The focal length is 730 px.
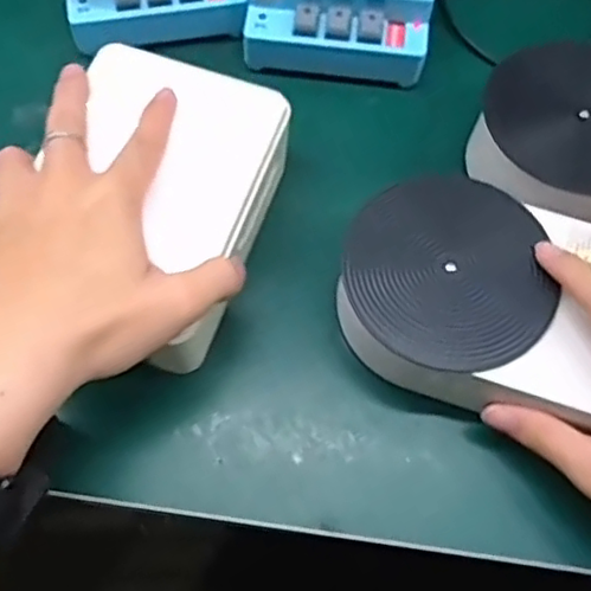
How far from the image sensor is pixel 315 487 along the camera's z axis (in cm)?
34.1

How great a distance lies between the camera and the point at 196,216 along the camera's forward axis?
33.3 centimetres

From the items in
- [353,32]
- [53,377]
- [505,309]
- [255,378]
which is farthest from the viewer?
[353,32]

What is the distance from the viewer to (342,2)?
408mm

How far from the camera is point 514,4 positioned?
44.5cm

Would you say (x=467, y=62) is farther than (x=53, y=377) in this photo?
Yes

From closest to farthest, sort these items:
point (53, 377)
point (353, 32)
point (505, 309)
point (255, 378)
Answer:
point (53, 377), point (505, 309), point (255, 378), point (353, 32)

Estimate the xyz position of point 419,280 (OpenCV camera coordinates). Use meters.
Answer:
(0.057, -0.007, 0.338)

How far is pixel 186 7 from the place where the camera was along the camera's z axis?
41.8 centimetres

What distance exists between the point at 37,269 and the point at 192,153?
0.105 m

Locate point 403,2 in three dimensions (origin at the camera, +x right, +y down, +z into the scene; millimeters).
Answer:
(58, -158, 403)

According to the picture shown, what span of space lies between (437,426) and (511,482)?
4.1cm

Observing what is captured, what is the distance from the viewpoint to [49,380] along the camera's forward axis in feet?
0.852

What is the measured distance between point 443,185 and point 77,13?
0.226 meters

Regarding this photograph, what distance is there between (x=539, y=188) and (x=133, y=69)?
0.673 ft

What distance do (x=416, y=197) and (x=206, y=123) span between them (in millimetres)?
107

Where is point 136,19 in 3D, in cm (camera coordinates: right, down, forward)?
(-9.0, -15.6, 41.5)

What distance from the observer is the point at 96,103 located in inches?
13.52

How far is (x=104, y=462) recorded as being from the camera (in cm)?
33.9

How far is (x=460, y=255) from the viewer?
33.8 centimetres

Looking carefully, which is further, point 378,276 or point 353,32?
point 353,32

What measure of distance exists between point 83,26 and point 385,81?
17.5 cm

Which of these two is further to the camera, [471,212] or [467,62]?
[467,62]
